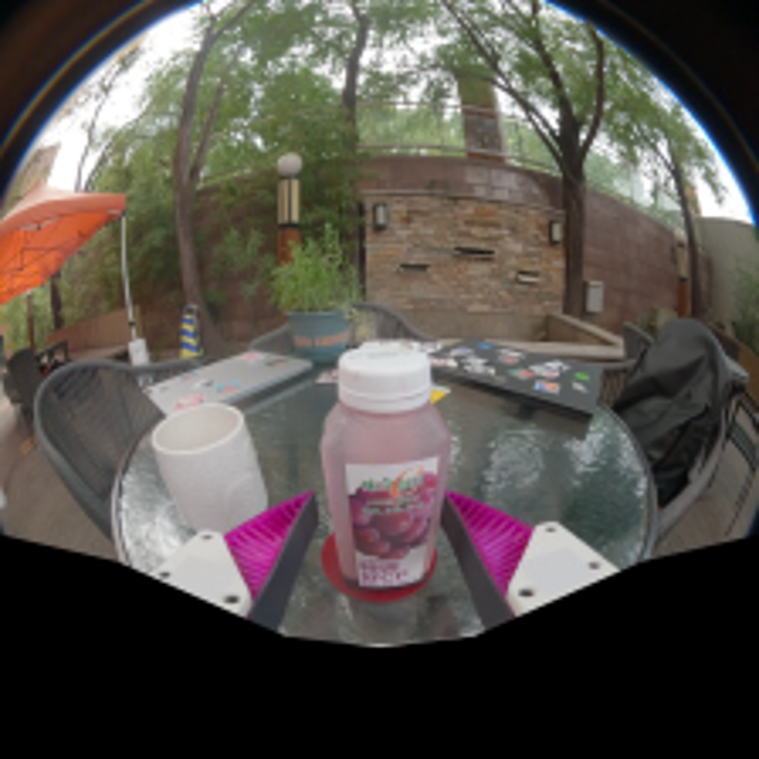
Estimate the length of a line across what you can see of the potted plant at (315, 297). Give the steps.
True span ≈ 17.7 cm
Endpoints: (284, 311), (356, 281)
Span in pixels = √((356 − 284)² + (311 − 281)²) = 78 px
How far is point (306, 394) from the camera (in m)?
0.499
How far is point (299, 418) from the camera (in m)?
0.419
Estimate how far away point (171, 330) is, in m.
2.848
